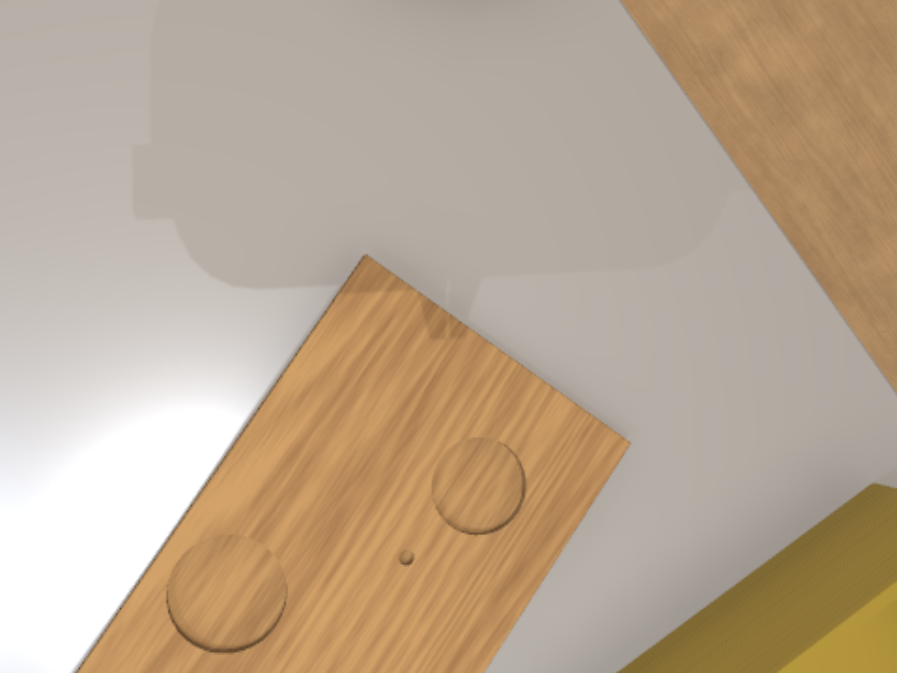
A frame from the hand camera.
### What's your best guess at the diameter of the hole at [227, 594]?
4.5 cm

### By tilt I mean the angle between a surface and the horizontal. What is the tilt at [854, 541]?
90°

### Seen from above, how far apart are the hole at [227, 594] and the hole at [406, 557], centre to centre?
7.0 cm

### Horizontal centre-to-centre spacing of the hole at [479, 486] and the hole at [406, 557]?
4.0 cm

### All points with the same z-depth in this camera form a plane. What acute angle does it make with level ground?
13°

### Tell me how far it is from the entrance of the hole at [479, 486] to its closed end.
0.5 cm

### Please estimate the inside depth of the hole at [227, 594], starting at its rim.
0.5 cm

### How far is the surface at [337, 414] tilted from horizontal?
0°

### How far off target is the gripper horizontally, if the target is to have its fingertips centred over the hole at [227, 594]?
5.4 cm

